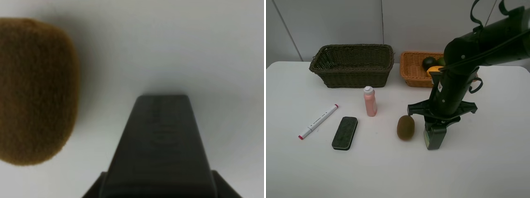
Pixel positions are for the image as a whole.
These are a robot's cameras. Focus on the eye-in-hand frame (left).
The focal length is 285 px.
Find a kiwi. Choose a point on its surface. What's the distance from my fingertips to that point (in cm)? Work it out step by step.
Where the fingertips would meet: pixel (157, 185), depth ≈ 12.0 cm
Kiwi: pixel (33, 89), depth ≈ 13.2 cm
Forward = object depth - fingertip depth = 13.2 - 12.0 = 1.2 cm
Right of the fingertips ≈ -5.7 cm
Down from the fingertips ≈ -4.1 cm
Total distance = sqrt(forward^2 + right^2 + down^2) = sqrt(1.2^2 + (-5.7)^2 + (-4.1)^2) = 7.1 cm
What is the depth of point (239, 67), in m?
0.182
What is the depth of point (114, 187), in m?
0.082
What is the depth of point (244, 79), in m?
0.184
